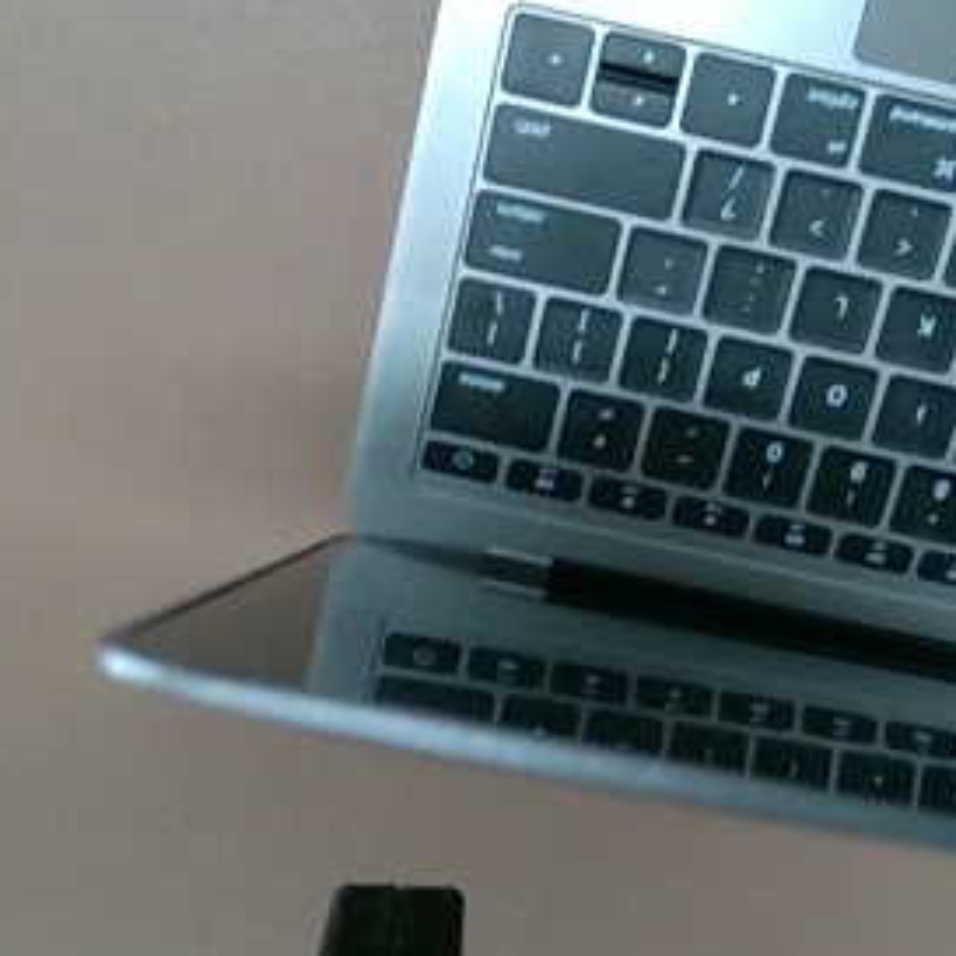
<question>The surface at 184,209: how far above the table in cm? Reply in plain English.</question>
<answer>It's 0.0 centimeters up.</answer>
